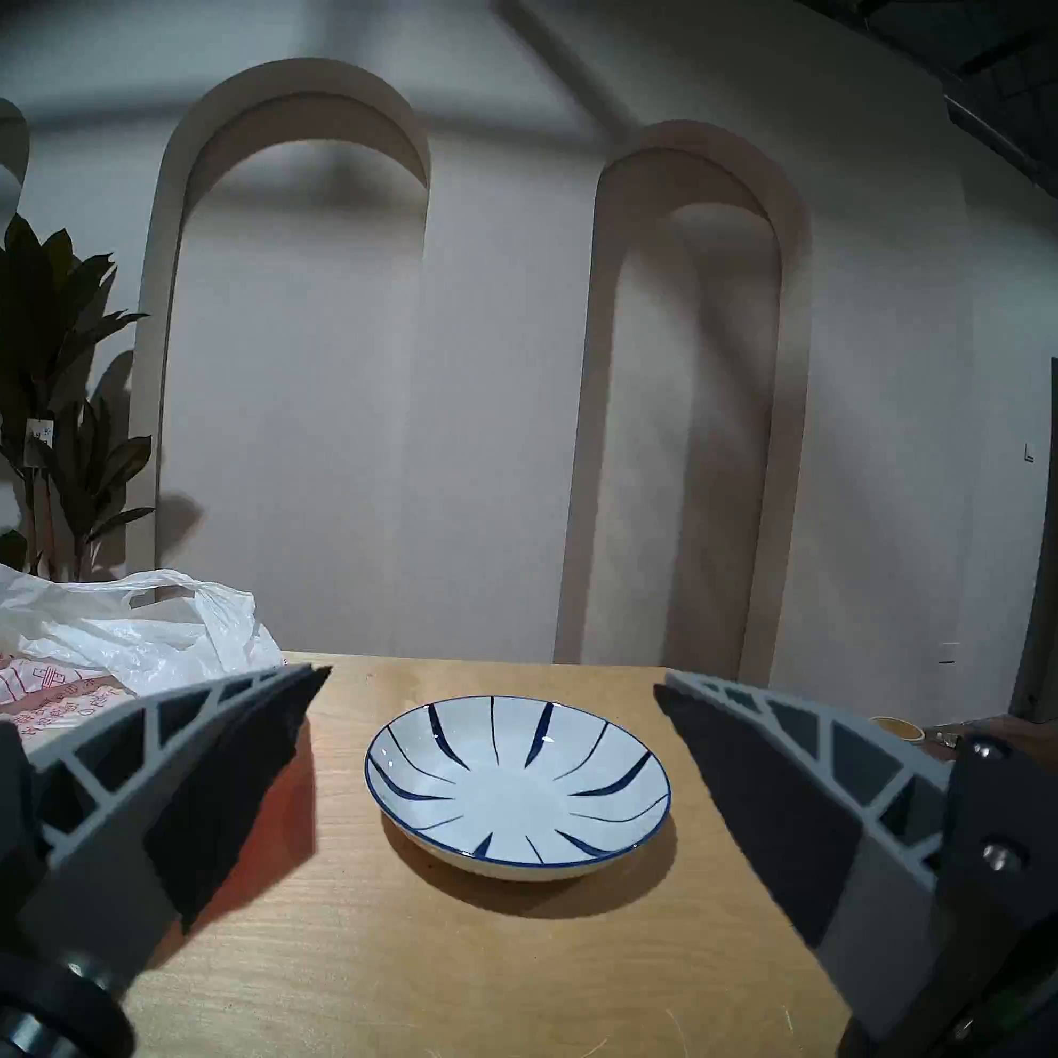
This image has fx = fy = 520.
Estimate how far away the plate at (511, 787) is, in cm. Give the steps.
Real size ≈ 19.7 cm
Edge pixels: (364, 766), (668, 810)
Size in the image = √((668 - 364)² + (810 - 766)²) = 307 px
Depth = focal length × real size / size in the image = 520 × 19.7 / 307 = 33.4 cm
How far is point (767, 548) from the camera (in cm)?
189.3
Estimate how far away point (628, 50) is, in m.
1.452
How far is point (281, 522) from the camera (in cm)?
167.3
